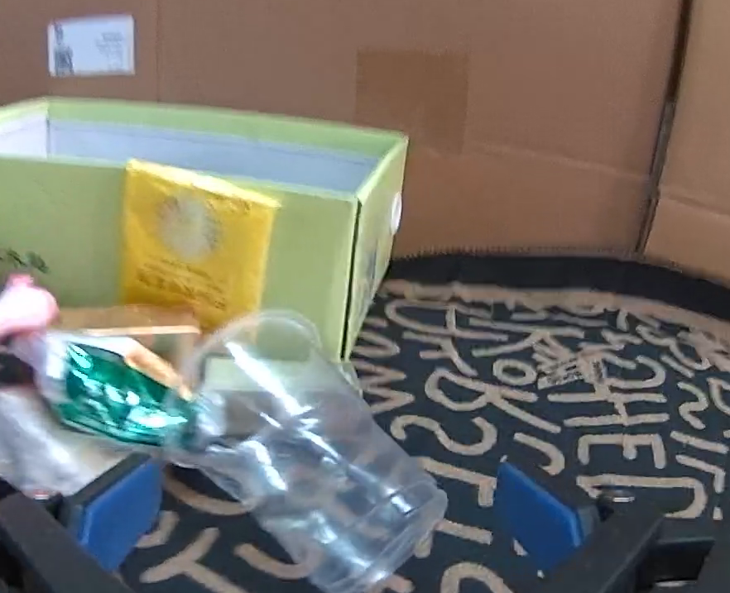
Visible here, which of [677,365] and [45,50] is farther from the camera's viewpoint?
[45,50]

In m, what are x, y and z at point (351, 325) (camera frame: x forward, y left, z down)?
(0.278, 0.006, 0.013)

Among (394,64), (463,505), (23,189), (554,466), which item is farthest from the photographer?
(394,64)

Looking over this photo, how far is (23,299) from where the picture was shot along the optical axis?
197mm

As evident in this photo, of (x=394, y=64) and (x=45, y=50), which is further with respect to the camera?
(x=45, y=50)

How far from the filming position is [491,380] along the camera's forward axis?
0.971 ft

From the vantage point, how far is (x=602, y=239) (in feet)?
1.27

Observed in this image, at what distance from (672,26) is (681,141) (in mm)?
72

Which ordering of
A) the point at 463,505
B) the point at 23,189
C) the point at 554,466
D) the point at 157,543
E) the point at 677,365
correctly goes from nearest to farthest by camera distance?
1. the point at 157,543
2. the point at 463,505
3. the point at 554,466
4. the point at 23,189
5. the point at 677,365

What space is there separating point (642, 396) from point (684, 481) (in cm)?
6.2

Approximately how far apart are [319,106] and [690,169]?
242 millimetres

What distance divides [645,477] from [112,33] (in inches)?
16.81

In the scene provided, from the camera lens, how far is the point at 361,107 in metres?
0.38

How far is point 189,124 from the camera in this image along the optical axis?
0.40 meters

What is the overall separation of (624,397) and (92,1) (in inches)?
16.88

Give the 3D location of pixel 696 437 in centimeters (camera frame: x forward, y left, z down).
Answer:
(26.1, -16.1, 6.7)

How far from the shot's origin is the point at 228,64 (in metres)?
0.38

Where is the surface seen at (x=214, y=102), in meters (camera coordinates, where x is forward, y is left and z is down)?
(0.397, 0.101, -0.133)

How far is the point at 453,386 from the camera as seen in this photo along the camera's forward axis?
289 millimetres

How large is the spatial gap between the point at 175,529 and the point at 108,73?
0.34 meters

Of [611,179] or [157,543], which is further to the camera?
[611,179]

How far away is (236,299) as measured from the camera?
10.27 inches

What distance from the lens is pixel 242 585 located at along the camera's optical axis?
17.1 cm
